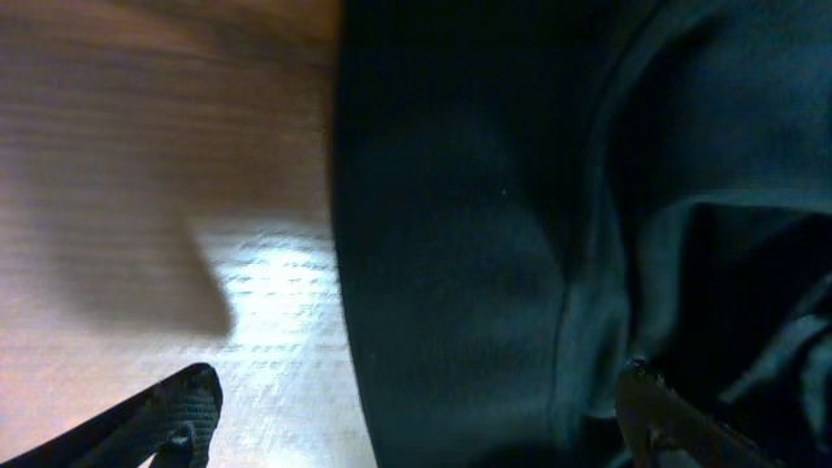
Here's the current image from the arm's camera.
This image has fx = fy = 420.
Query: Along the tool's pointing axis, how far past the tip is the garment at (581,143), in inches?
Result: About 1.1 inches along the axis.
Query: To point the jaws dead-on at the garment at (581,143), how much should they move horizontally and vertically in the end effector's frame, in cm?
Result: It's 3.9 centimeters right and 4.8 centimeters up in the gripper's frame.
